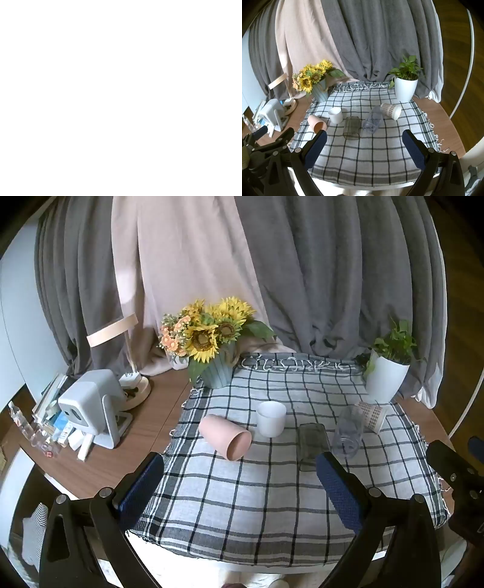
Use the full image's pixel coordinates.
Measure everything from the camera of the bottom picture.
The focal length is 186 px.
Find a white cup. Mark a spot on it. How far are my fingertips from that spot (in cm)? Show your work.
Where the fingertips would meet: pixel (238, 448), depth ≈ 13.1 cm
White cup: pixel (271, 418), depth ≈ 37.8 cm
Forward = object depth - fingertip depth = 37.8 - 13.1 = 24.7 cm
Right of the fingertips ≈ 6.6 cm
Down from the fingertips ≈ 0.3 cm
Total distance = sqrt(forward^2 + right^2 + down^2) = sqrt(24.7^2 + 6.6^2 + 0.3^2) = 25.6 cm
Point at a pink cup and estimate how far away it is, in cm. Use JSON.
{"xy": [225, 436], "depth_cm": 35.2}
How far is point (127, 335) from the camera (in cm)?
57.6
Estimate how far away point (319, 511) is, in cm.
27.2
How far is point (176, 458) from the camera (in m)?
0.390
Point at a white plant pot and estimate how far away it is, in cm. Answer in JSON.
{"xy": [386, 380], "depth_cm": 41.9}
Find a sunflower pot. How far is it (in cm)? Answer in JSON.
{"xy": [216, 371], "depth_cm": 53.9}
